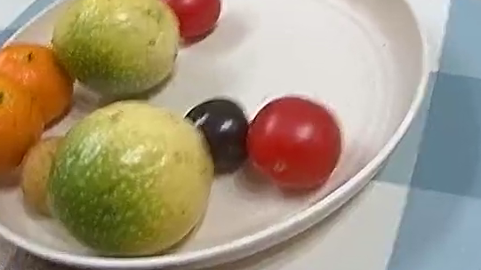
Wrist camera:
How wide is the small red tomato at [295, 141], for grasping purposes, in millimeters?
Roughly 30 millimeters.
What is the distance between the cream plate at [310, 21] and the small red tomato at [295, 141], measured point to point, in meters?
My estimate is 0.101 meters.
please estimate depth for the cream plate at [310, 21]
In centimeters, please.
Roughly 25.1 centimeters from the viewpoint.
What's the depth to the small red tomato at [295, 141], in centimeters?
That's 16.7 centimeters.
